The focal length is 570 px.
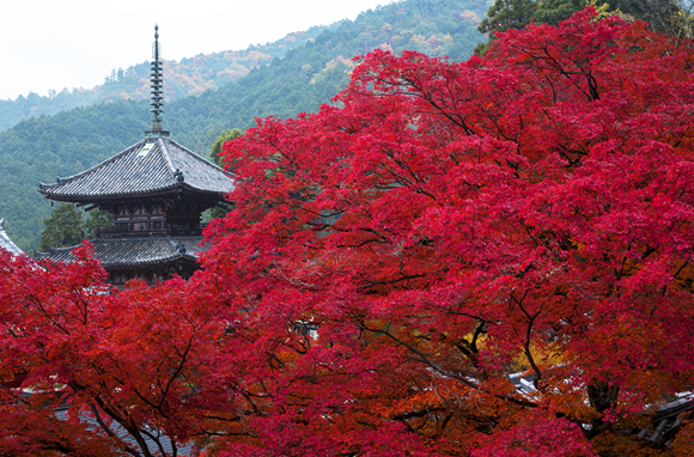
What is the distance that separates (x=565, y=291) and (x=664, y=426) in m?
4.59

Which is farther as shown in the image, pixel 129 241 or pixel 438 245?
pixel 129 241

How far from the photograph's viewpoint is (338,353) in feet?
27.1

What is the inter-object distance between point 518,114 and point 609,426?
4711mm

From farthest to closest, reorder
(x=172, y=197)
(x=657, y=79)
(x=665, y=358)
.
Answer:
(x=172, y=197) > (x=657, y=79) > (x=665, y=358)

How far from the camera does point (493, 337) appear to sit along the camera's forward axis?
7357mm

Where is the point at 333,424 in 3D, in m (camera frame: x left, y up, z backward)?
(0.20, -2.88, -8.40)

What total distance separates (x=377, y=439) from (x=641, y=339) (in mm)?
3416

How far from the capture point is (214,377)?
7.65 m

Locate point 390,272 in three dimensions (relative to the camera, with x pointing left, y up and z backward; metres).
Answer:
(-0.60, -0.60, -7.83)

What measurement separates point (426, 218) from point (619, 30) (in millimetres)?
5453

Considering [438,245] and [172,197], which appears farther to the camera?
[172,197]

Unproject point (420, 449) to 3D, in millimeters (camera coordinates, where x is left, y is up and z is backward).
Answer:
(-948, -2842, -7355)

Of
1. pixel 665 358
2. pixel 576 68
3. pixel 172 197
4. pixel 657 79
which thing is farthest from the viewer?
pixel 172 197

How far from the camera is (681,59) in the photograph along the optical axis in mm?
9122

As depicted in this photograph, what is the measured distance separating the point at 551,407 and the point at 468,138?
11.7ft

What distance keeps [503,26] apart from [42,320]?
34536 millimetres

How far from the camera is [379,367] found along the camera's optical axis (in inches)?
327

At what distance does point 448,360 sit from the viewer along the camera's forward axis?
33.4 feet

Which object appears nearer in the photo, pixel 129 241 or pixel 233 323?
pixel 233 323

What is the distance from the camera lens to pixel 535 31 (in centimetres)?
888

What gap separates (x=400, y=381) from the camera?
857cm

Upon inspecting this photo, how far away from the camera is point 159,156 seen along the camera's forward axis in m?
23.0
